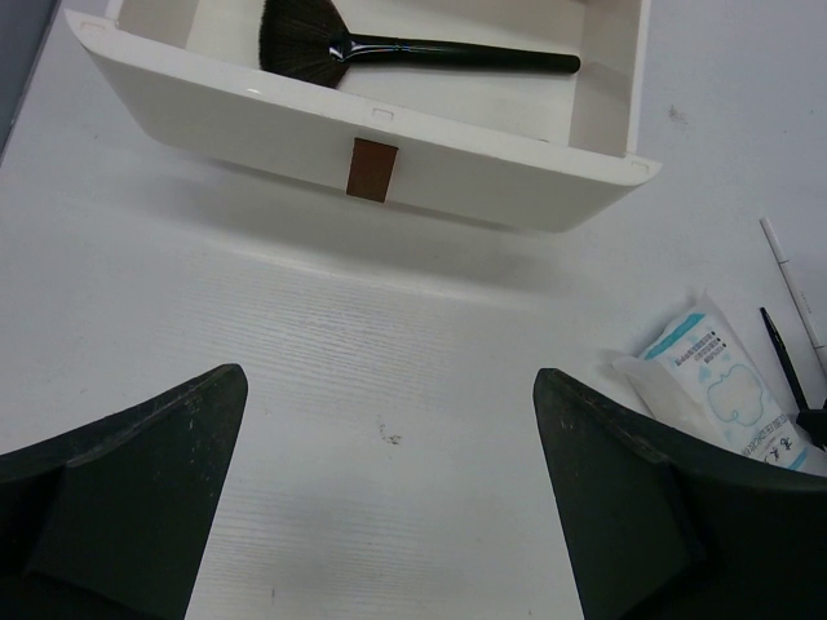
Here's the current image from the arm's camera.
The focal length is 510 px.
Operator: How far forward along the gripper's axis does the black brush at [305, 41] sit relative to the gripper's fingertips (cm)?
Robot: 20.8cm.
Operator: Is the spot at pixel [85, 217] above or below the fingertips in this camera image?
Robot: Above.
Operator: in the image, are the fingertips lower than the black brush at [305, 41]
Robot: Yes.
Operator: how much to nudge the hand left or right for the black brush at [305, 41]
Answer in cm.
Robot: Left by 5.2cm.
